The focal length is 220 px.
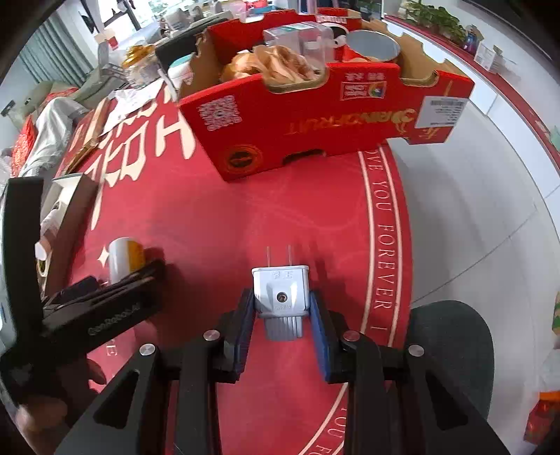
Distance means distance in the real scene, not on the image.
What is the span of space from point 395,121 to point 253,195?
136 millimetres

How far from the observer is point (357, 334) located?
0.257ft

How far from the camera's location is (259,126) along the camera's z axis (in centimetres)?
13.2

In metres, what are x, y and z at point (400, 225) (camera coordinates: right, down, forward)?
(0.092, -0.011, 0.149)

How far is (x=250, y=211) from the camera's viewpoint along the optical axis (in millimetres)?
170

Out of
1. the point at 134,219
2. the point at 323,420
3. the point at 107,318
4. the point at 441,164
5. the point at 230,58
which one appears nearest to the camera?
the point at 107,318

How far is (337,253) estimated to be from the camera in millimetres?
149

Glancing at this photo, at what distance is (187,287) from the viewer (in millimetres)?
155

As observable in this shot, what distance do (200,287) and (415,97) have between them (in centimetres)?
22.2

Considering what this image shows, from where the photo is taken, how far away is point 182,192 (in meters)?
0.19

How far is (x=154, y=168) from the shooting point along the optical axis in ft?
0.68

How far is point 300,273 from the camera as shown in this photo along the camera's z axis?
0.373ft

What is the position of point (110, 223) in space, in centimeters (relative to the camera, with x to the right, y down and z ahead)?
(-20.0, -1.8, 19.3)

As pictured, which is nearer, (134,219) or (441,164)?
(134,219)

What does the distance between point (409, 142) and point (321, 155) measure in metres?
0.09

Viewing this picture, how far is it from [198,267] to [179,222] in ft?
0.16

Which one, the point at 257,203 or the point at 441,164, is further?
the point at 441,164
